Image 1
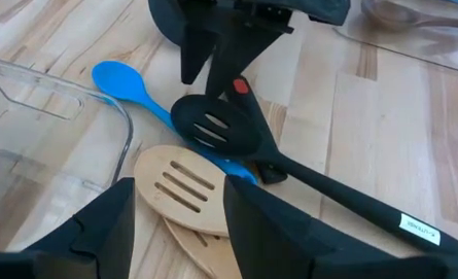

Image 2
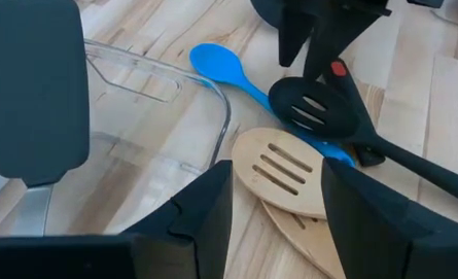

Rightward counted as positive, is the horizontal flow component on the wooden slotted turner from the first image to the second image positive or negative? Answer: positive
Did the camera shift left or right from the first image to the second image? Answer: left
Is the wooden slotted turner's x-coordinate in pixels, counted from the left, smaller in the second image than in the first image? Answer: no
